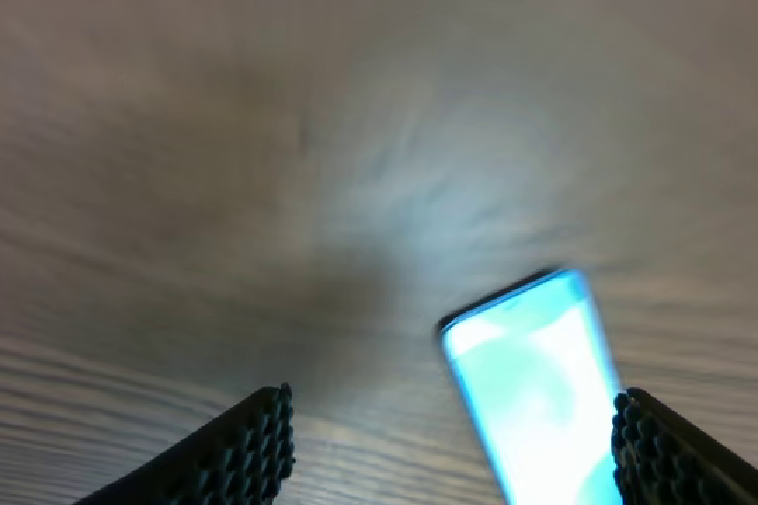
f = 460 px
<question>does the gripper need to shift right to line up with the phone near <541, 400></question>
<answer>yes</answer>
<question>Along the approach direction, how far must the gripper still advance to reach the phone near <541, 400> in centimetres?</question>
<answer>I'd say 10.0 centimetres.</answer>
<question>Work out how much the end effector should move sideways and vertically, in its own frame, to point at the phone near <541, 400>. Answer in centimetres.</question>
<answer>You'd move 5.1 centimetres to the right and 9.2 centimetres down.</answer>
